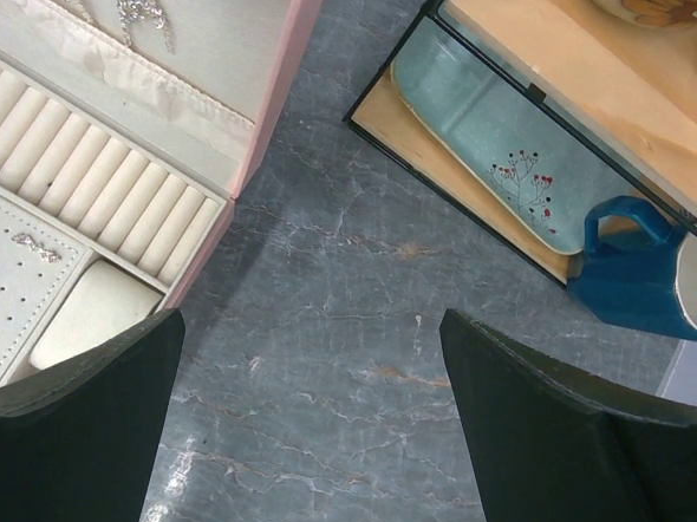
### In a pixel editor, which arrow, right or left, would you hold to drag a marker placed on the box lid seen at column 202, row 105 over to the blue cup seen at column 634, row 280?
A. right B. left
A

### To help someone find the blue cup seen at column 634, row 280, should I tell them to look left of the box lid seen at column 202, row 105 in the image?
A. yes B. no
B

